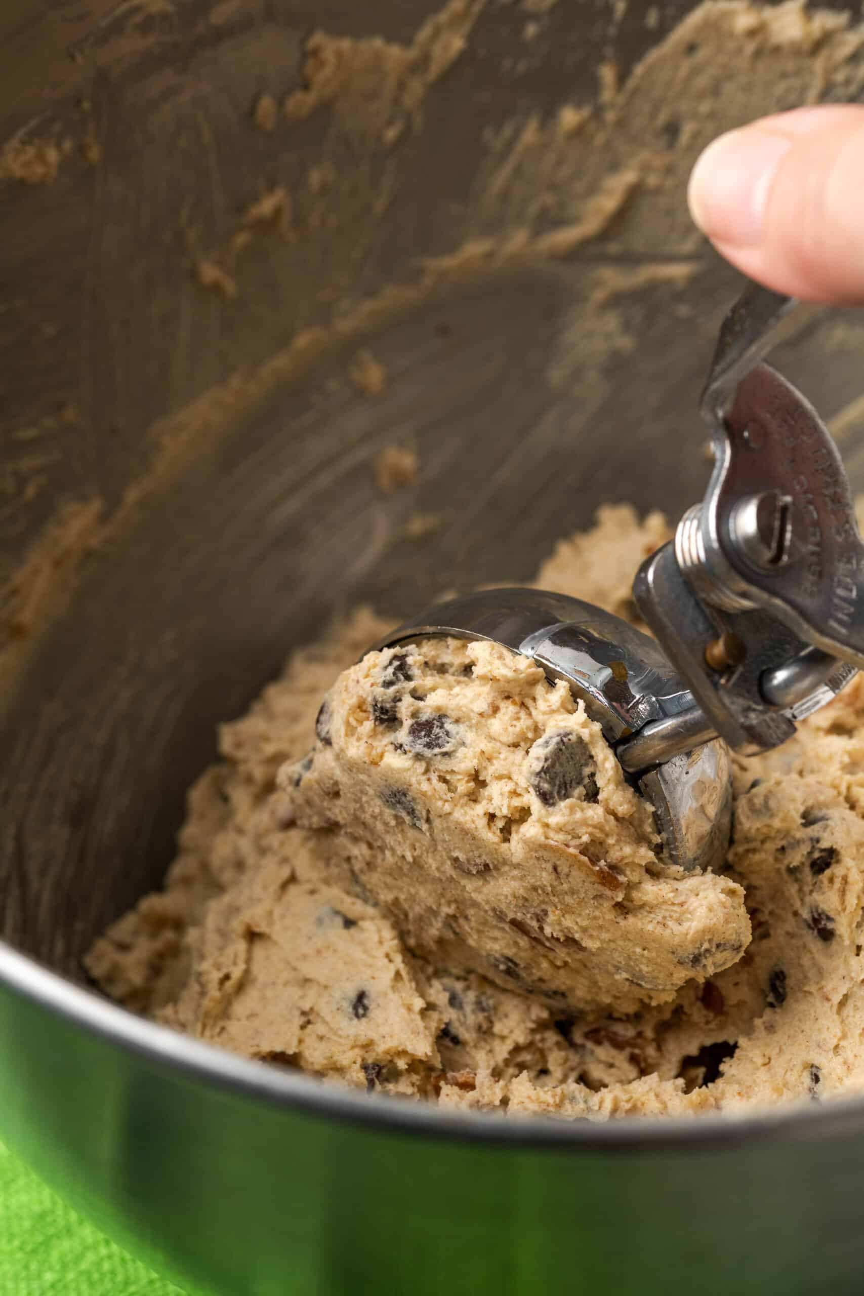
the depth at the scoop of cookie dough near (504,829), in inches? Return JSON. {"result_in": 8.7}
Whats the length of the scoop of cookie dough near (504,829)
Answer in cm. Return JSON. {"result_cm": 5.8}
